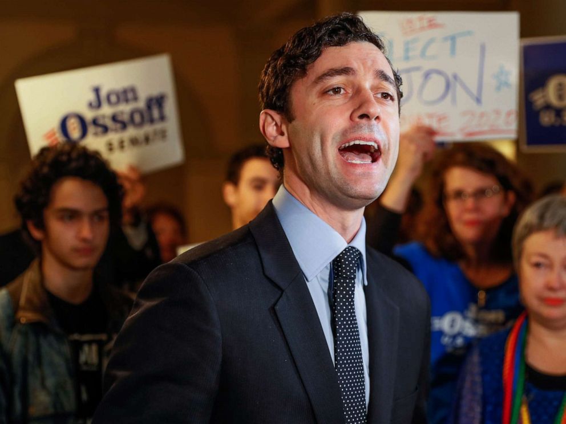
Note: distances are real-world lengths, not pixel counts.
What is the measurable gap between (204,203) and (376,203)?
5107 mm

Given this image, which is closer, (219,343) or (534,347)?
(219,343)

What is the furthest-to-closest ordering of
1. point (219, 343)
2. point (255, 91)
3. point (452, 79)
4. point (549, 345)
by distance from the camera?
point (255, 91)
point (452, 79)
point (549, 345)
point (219, 343)

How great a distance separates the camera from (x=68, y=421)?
2094 millimetres

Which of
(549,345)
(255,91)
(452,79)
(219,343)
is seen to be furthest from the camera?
(255,91)

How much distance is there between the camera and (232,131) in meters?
8.13

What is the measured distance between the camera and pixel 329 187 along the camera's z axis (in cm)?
143

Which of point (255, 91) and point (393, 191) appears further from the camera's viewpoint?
point (255, 91)

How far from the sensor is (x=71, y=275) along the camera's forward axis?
225 cm

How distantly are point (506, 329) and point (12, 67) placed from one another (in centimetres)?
594

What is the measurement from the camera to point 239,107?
809cm

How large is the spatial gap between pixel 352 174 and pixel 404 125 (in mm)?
1295

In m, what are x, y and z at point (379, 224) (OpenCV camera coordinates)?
(0.31, 0.04, 2.45)

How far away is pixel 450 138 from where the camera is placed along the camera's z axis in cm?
267

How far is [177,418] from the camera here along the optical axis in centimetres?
125

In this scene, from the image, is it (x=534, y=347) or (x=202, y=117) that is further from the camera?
(x=202, y=117)

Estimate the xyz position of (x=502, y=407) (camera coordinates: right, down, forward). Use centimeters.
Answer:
(63, 56, 218)

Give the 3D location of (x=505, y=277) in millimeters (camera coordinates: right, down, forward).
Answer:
(777, 230, 2643)

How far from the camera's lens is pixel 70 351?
6.97 feet

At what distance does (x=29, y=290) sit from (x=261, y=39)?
6.26 metres

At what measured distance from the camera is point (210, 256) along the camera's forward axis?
4.53 ft

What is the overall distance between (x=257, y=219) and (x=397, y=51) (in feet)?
4.26

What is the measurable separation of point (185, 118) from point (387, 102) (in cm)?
662
